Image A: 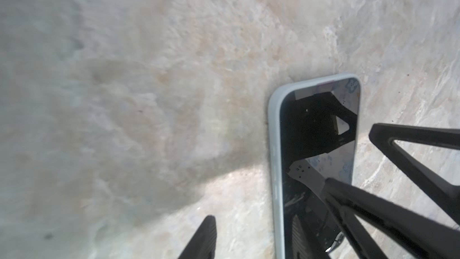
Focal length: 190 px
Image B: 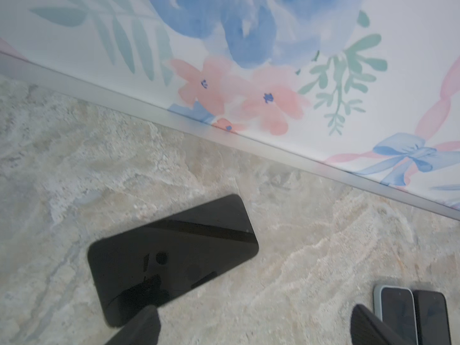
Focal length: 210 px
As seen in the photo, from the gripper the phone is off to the left.
